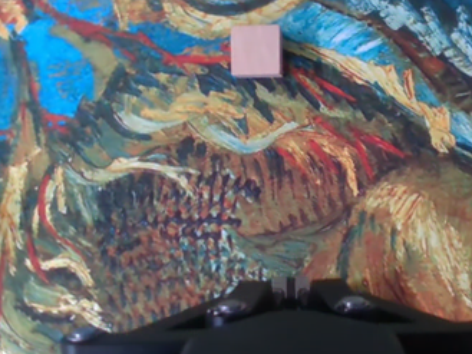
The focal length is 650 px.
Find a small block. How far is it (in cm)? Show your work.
Pixel: (256, 39)
Edge pixels: (231, 51), (281, 51)
Size in the image = 281 - 231 = 50 px
Actual size ≈ 3.0 cm
Distance = focal length × actual size / size in the image = 650 × 3.0 / 50 = 39.0 cm
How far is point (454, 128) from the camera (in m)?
0.408
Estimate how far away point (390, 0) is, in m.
0.410
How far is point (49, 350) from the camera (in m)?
0.415
